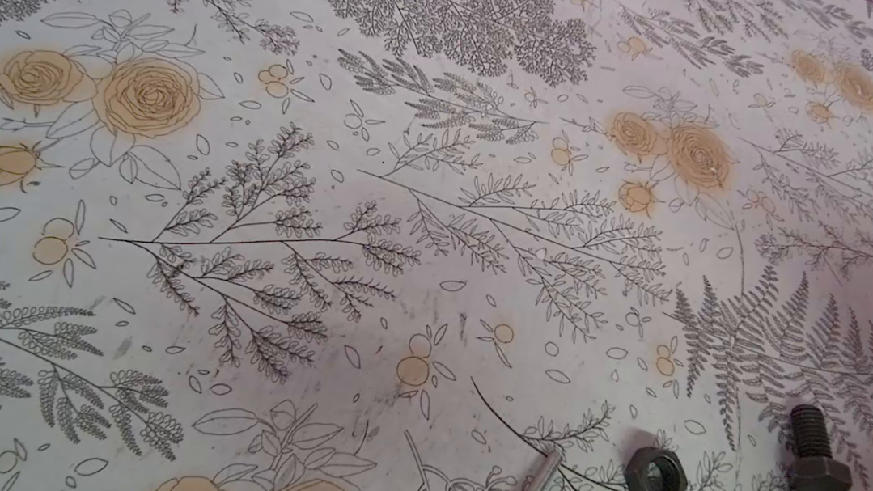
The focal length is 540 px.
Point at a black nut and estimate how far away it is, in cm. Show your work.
Location: (654, 474)
Edges: (625, 478), (686, 478)
Span in pixels = 686 - 625 = 61 px
True span ≈ 2.5 cm
Depth = focal length * true span / span in pixels = 540 * 2.5 / 61 = 22.1 cm
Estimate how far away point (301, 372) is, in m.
0.206
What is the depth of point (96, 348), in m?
0.191
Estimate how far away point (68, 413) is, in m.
0.181
